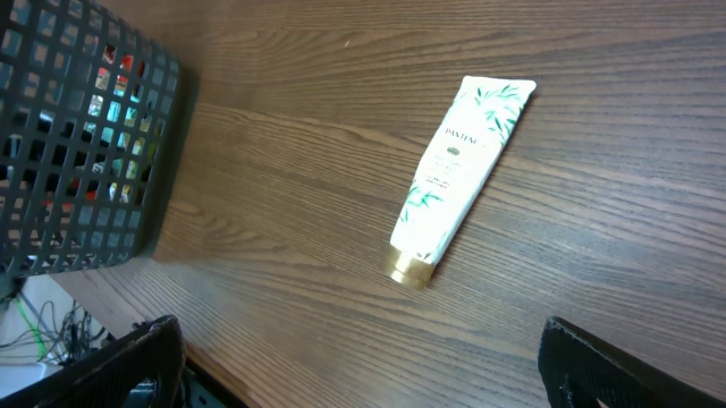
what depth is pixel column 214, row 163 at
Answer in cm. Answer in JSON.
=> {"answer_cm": 56.1}
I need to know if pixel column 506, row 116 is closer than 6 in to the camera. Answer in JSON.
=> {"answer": false}
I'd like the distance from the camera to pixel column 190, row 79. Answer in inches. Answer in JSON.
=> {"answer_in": 23.8}
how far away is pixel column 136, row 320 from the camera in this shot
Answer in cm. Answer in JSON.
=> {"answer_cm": 60.4}
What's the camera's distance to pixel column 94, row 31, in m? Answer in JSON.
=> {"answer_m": 0.457}
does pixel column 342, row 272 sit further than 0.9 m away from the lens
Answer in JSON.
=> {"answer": false}
